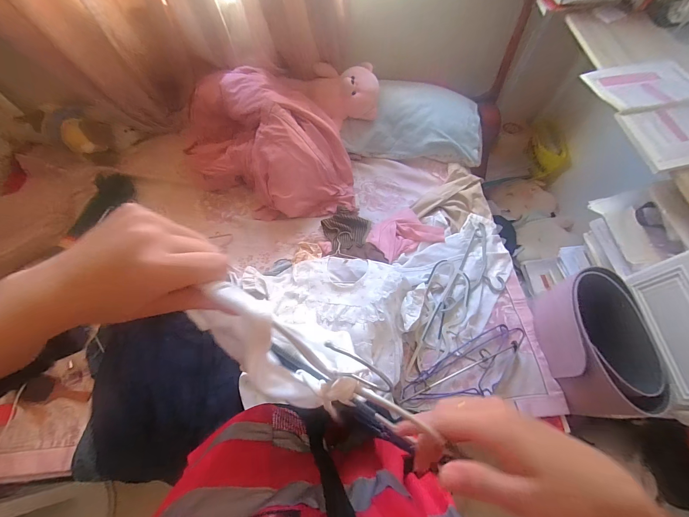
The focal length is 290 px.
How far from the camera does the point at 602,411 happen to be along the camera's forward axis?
0.783m

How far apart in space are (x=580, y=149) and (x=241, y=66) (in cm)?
148.7

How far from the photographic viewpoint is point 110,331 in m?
0.937

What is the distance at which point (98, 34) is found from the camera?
104.0 centimetres

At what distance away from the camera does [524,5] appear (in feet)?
3.376

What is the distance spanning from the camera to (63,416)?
0.874 metres

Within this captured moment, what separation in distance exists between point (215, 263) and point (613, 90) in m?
1.175

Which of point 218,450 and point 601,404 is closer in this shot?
point 218,450

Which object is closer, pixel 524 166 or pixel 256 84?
pixel 256 84

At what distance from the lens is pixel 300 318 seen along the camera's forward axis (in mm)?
926

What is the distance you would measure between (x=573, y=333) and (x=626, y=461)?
48.8cm

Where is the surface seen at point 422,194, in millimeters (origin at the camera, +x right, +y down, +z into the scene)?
(314, -259, 1164)

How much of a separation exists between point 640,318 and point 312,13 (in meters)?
1.368

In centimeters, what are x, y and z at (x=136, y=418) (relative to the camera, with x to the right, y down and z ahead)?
(-59.0, 45.4, 82.4)

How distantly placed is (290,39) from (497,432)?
1325 millimetres

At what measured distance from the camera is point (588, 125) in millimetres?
1224

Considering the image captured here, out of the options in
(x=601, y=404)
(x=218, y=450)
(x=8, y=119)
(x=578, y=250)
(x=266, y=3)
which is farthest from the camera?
(x=8, y=119)

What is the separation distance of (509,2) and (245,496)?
1532mm

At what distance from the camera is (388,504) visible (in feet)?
0.939

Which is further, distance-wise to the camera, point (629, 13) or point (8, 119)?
point (8, 119)

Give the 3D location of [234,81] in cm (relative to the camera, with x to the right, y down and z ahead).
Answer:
(-38.7, -62.3, 101.9)

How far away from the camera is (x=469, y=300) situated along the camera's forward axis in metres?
0.969

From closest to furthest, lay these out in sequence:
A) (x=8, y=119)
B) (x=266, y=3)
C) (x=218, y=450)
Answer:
1. (x=218, y=450)
2. (x=266, y=3)
3. (x=8, y=119)
